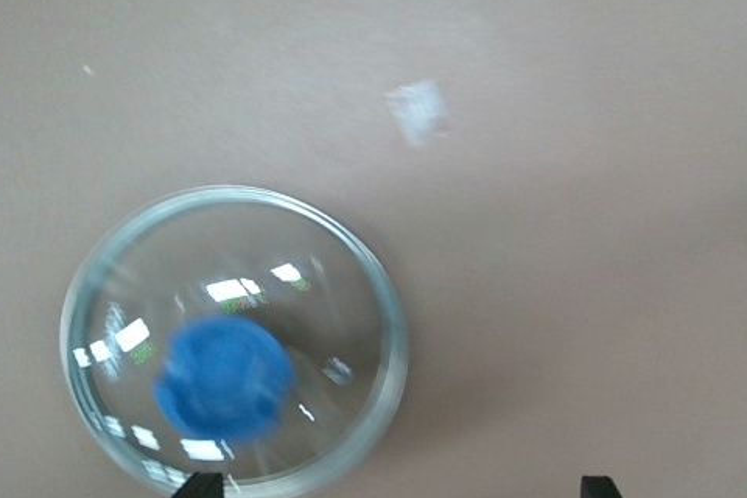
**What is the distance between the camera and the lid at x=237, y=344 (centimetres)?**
The camera is 30.1 centimeters from the lid at x=237, y=344.

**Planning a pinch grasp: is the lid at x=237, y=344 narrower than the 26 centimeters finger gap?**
Yes.

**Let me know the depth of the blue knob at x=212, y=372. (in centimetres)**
29.8 centimeters from the camera.

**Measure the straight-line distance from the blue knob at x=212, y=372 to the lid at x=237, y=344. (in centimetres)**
I get 1.8 centimeters.

